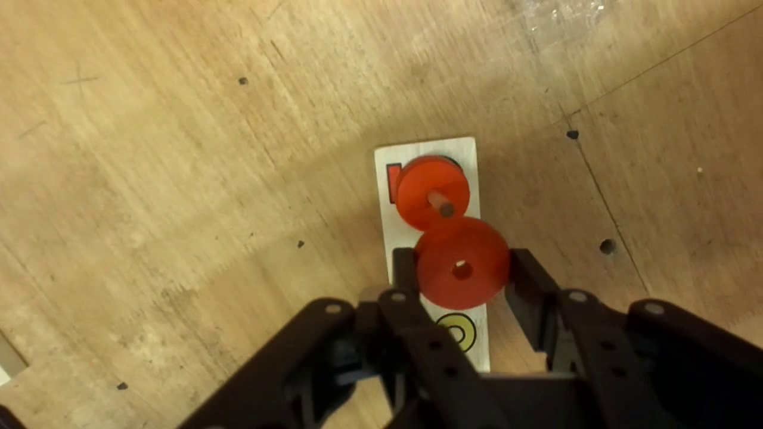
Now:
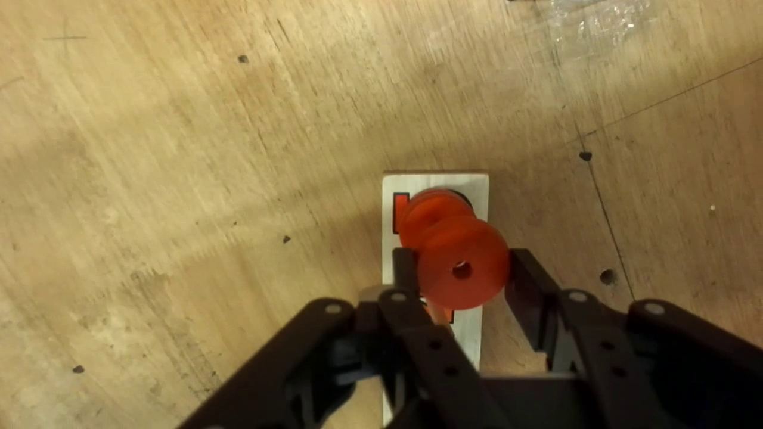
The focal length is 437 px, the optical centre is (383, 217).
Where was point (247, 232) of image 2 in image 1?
[264, 241]
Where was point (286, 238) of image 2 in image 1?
[300, 243]
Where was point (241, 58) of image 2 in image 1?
[241, 80]
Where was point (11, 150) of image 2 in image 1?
[40, 189]
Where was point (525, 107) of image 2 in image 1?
[510, 95]
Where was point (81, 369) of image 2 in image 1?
[125, 386]
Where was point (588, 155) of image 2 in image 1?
[574, 133]
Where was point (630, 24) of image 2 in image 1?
[600, 6]
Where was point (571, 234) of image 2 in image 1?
[568, 209]
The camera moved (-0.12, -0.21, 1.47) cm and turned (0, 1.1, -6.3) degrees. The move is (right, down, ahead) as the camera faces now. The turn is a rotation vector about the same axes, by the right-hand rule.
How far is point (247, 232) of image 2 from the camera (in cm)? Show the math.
Match in image 1: (264, 241)
Lens distortion: small
Corrected for the turn = (264, 241) rotated by (0, -1.1, 6.3) degrees = (253, 227)
Disparity in x = 253 - 247 = 6 px, too small to triangulate
Depth ≈ 23.2 cm
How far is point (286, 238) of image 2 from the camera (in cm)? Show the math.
Match in image 1: (300, 243)
Lens distortion: small
Corrected for the turn = (300, 243) rotated by (0, -1.1, 6.3) degrees = (289, 233)
Disparity in y = 233 - 238 = -5 px, too small to triangulate
Depth ≈ 23.4 cm
